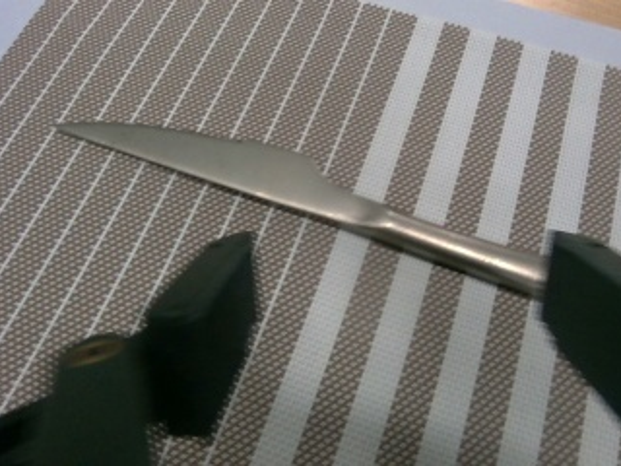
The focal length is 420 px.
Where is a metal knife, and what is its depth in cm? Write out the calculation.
Position in the image: (251, 167)
Edge pixels: (298, 211), (314, 165)
Span in the image = √((314 − 298)² + (211 − 165)²) = 49 px
Actual span ≈ 1.8 cm
Depth = focal length × actual span ÷ span in the image = 420 × 1.8 ÷ 49 = 15.4 cm
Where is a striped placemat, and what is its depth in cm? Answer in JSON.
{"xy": [513, 140], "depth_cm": 15.9}
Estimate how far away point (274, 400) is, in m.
0.13
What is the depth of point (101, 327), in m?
0.13
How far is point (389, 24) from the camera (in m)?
0.18
